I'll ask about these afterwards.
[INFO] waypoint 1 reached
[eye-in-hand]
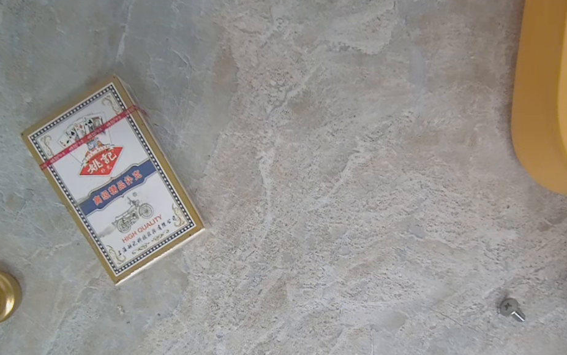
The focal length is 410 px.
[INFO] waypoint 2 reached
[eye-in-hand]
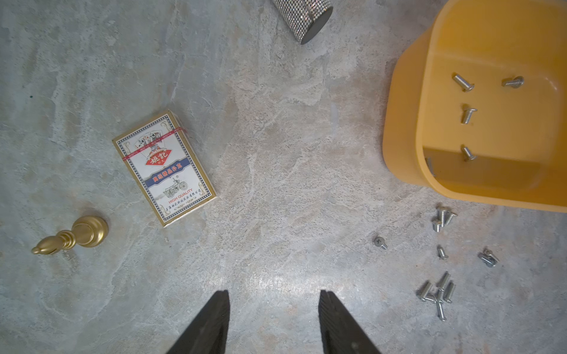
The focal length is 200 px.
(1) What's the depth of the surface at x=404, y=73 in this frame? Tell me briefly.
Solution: The camera depth at the surface at x=404, y=73 is 186 mm.
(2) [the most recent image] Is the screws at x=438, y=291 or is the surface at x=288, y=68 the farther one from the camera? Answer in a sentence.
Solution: Depth comparison of the screws at x=438, y=291 and the surface at x=288, y=68: the farther is the screws at x=438, y=291.
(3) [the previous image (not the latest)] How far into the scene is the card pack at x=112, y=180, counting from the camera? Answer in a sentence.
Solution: Along the camera's viewing axis, the card pack at x=112, y=180 is 226 mm out.
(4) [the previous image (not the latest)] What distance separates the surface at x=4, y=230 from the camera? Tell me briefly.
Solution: The camera depth at the surface at x=4, y=230 is 244 mm.
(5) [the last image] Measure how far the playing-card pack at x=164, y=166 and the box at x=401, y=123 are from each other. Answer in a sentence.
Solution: The straight-line distance between the playing-card pack at x=164, y=166 and the box at x=401, y=123 is 221 mm.
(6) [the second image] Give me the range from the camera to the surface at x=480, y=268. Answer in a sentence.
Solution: Relative to the camera, the surface at x=480, y=268 sits at a depth of 249 mm.
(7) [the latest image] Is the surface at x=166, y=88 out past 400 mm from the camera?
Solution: No
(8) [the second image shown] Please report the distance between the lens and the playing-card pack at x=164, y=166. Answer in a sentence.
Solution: The playing-card pack at x=164, y=166 lies at roughly 182 mm from the camera.
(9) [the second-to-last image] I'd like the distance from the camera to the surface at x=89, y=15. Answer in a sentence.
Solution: The distance between the lens and the surface at x=89, y=15 is 248 mm.
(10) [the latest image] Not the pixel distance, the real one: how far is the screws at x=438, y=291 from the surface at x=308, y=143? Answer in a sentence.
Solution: The segment joining the screws at x=438, y=291 and the surface at x=308, y=143 has a length of 237 mm.
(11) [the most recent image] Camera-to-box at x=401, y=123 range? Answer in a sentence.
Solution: The camera's distance to the box at x=401, y=123 comes out to 182 mm.
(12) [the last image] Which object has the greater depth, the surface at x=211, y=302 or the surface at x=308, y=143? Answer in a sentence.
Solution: In terms of distance to the camera, between the surface at x=211, y=302 and the surface at x=308, y=143 the larger belongs to the surface at x=308, y=143.
